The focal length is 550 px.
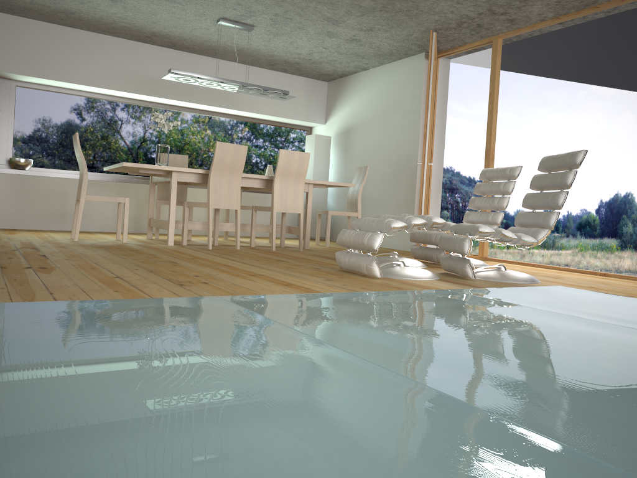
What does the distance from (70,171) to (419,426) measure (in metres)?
6.97

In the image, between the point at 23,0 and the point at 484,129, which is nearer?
the point at 23,0

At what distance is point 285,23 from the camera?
604 cm

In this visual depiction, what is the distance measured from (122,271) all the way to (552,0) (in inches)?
172

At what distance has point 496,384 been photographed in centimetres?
139

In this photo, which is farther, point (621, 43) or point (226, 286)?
point (621, 43)

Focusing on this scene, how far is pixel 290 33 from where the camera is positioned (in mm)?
6373

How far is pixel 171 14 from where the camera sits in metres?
5.97

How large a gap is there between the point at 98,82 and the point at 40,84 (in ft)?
2.39

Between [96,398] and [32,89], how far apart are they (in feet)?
22.3

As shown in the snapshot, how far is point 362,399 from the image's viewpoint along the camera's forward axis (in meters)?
1.22

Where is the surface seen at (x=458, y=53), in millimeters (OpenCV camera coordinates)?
(1707, -2059, 6739)

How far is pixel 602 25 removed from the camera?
5.00 meters

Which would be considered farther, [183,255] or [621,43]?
[621,43]

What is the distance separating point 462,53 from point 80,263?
5.15m

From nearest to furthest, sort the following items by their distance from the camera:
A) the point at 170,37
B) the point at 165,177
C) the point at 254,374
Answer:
the point at 254,374
the point at 165,177
the point at 170,37

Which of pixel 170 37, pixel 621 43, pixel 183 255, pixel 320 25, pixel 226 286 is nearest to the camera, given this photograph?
pixel 226 286

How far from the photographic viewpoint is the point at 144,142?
7.59m

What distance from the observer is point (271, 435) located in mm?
994

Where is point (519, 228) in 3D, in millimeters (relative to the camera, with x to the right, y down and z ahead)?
(1531, 43, 4207)

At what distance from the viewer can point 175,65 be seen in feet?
24.1

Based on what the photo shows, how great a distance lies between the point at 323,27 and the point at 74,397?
5.59m

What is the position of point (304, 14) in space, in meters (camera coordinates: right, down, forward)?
(-0.14, -2.15, 5.70)
